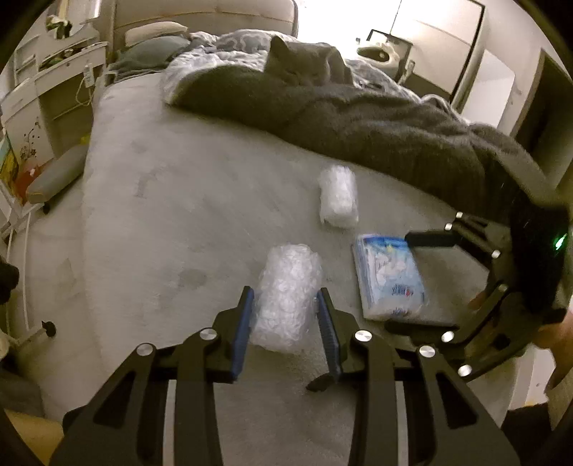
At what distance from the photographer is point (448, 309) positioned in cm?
16.0

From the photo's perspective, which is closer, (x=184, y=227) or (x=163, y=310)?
(x=163, y=310)

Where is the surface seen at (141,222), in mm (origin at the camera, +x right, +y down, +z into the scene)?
(-129, -14, 168)

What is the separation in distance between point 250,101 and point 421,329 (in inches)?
12.59

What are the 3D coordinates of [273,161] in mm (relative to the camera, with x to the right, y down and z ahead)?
(-14, -88, 248)

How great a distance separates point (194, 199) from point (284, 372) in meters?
0.16

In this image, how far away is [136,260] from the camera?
5.77 inches

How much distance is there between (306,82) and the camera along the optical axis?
26.8cm

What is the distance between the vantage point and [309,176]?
0.787 ft

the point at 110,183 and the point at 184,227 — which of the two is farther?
the point at 110,183

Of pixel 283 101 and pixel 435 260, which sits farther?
pixel 283 101

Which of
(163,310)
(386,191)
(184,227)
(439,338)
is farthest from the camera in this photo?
(386,191)

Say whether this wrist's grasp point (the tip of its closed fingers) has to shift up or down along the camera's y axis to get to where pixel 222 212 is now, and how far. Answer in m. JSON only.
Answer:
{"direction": "up", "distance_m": 0.056}

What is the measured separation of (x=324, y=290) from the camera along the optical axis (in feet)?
0.38

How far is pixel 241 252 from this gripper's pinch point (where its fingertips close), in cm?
5.3

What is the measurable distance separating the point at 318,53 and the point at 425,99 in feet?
1.85

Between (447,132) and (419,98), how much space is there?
0.89 m

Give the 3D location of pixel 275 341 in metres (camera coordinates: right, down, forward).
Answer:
(-0.005, 0.051, 0.099)

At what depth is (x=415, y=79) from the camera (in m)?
1.29

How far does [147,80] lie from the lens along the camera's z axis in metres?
0.49

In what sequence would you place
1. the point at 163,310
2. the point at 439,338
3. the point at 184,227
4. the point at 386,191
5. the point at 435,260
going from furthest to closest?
1. the point at 386,191
2. the point at 435,260
3. the point at 184,227
4. the point at 163,310
5. the point at 439,338

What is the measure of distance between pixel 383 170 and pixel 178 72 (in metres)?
0.52

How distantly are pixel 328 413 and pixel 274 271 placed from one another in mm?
97

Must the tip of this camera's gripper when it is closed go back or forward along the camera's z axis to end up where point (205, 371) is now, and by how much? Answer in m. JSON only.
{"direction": "back", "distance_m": 0.073}

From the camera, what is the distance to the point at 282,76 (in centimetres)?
26.0

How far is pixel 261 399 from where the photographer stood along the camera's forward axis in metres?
0.10

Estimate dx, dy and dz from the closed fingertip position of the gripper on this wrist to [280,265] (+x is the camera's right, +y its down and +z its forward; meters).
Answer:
(-0.003, -0.019, -0.006)
